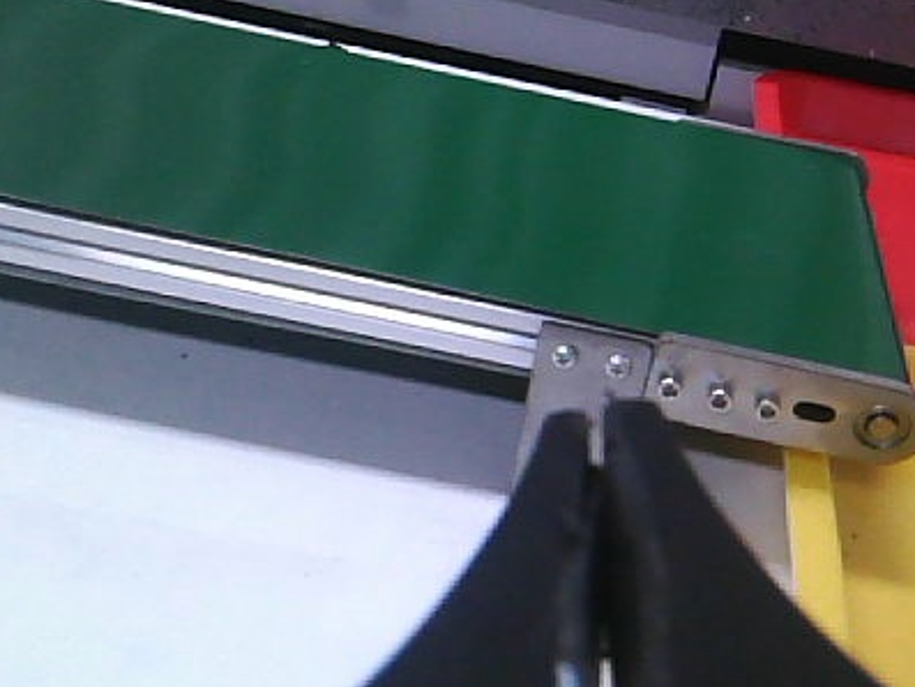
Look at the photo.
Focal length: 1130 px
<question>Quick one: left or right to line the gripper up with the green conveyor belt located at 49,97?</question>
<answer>left</answer>
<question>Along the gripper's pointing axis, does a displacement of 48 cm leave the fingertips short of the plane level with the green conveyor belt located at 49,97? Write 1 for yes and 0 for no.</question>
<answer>0</answer>
